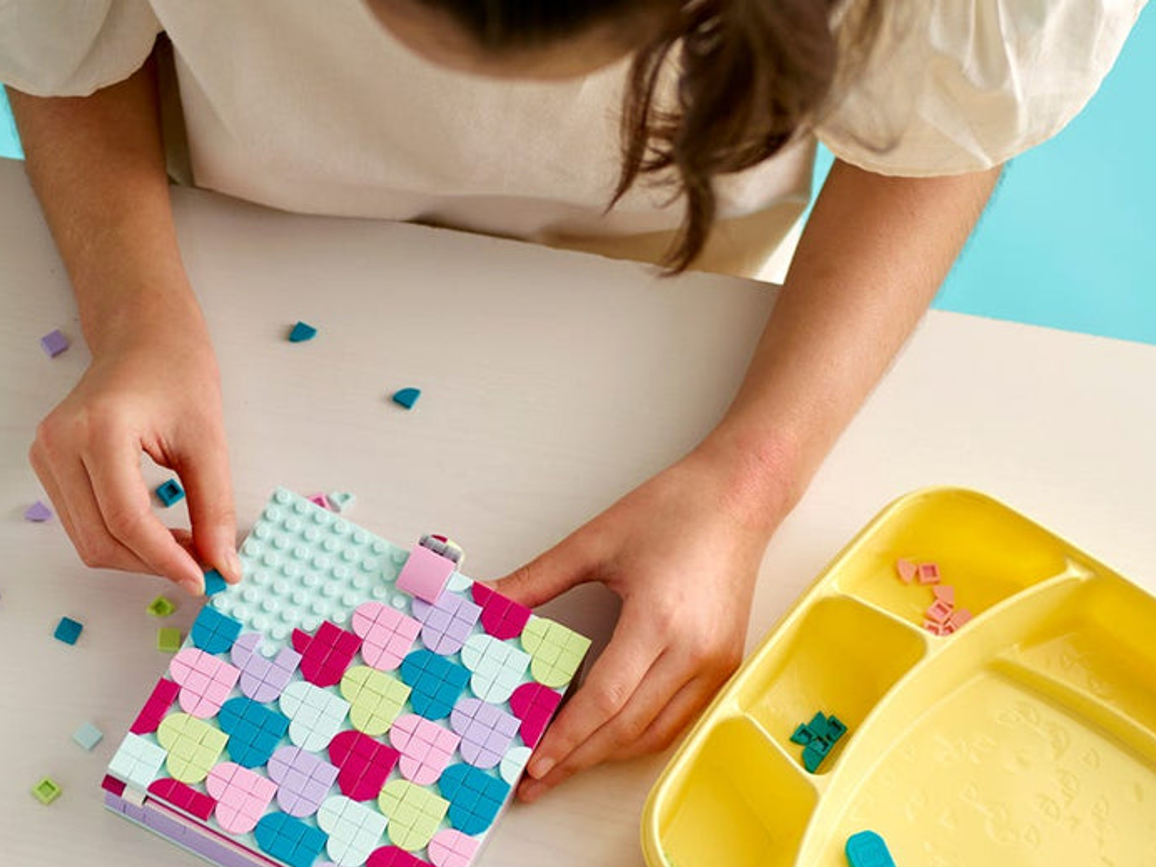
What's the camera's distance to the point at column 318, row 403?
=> Approximately 905mm.
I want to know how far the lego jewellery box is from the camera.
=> Approximately 821mm.
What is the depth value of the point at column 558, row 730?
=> Approximately 829mm.
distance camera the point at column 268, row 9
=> Approximately 859mm.
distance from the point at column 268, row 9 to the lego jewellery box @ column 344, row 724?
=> Approximately 283mm.
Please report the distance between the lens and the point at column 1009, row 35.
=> Approximately 799mm.
